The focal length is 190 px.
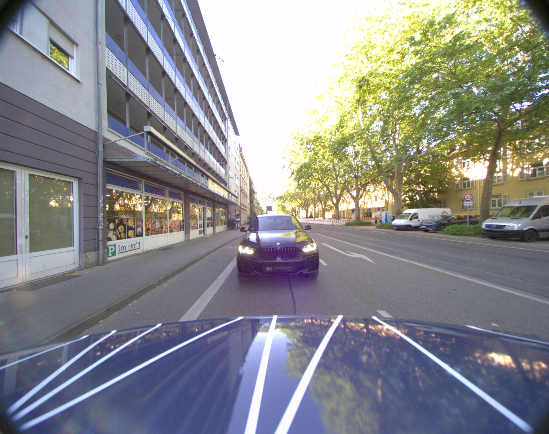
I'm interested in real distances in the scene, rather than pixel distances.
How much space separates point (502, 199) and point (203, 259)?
33688mm

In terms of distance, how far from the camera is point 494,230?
1170cm

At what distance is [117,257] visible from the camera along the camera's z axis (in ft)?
21.4

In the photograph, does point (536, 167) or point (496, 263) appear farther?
point (536, 167)

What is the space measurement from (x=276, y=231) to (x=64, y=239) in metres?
5.97

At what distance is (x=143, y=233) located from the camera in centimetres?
793

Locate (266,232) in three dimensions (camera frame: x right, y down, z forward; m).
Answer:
(-0.30, 0.47, 6.61)

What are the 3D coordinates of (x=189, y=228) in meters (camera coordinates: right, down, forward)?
(-5.59, 0.58, 12.55)

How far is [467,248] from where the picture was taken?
9.33m

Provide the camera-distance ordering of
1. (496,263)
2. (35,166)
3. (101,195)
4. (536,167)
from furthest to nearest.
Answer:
(536,167) > (496,263) > (101,195) > (35,166)

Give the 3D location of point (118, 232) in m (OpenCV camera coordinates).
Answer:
(-5.39, 0.44, 6.61)

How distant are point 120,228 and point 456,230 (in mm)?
21068

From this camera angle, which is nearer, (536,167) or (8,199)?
(8,199)

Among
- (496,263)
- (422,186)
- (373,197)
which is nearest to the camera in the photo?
(496,263)

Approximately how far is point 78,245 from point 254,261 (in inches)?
193

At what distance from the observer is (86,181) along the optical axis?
5.34m

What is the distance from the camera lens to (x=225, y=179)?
23.6 meters

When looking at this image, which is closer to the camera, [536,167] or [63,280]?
[63,280]

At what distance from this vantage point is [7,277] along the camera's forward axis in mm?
3774

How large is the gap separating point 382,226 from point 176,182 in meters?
24.4

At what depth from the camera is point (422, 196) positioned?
3108 cm

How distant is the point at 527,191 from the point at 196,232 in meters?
33.7

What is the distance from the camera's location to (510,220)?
11.4 meters
